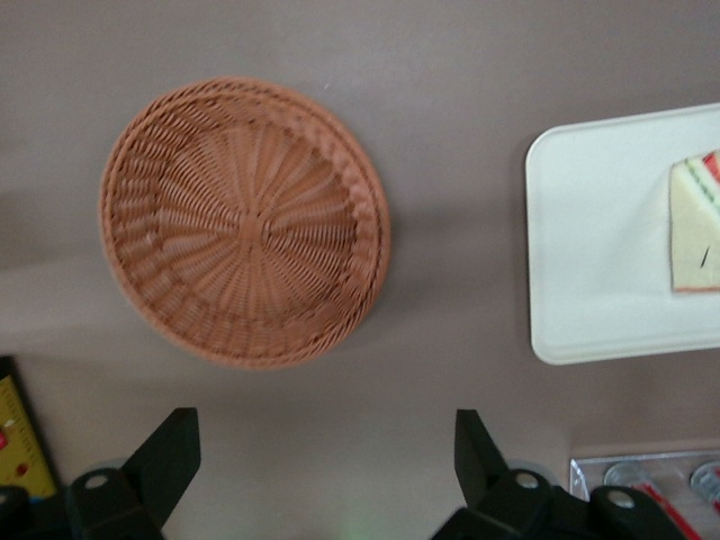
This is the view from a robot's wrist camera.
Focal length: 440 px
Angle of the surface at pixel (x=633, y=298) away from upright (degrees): 90 degrees
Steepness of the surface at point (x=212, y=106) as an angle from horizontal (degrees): 63 degrees
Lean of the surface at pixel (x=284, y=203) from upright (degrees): 89 degrees
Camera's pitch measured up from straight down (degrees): 18 degrees
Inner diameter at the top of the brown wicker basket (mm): 275 mm
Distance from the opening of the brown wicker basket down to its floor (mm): 48 mm
